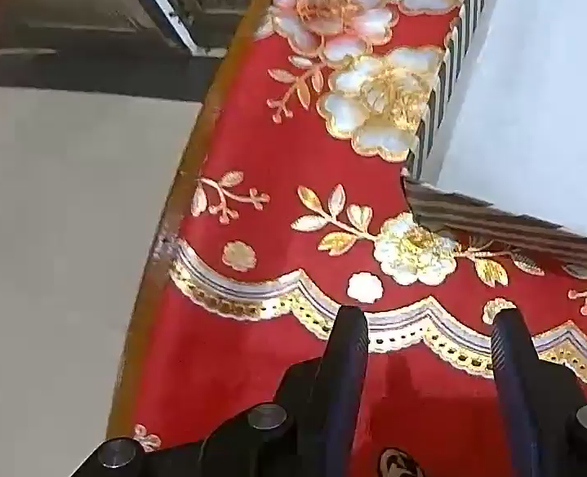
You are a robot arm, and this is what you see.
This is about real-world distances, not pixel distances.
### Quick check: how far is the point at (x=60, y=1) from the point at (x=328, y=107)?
133.6 centimetres or so.

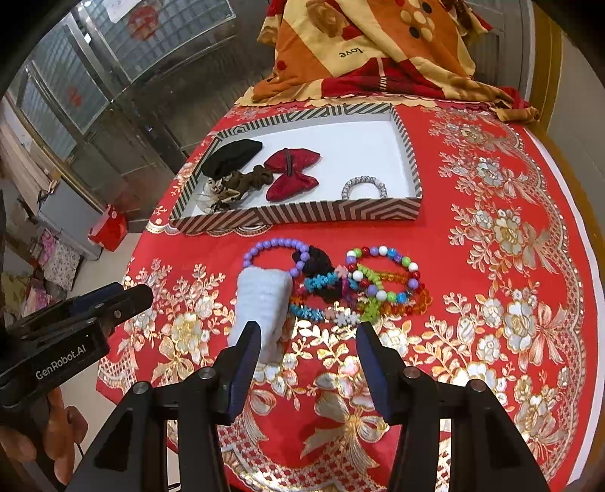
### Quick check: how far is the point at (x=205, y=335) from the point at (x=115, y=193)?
216.5 centimetres or so.

